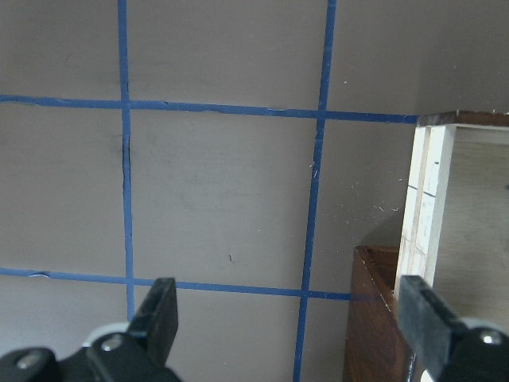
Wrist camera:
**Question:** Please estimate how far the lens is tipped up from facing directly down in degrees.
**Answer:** 14

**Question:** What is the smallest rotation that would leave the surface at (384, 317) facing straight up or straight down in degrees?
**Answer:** 90

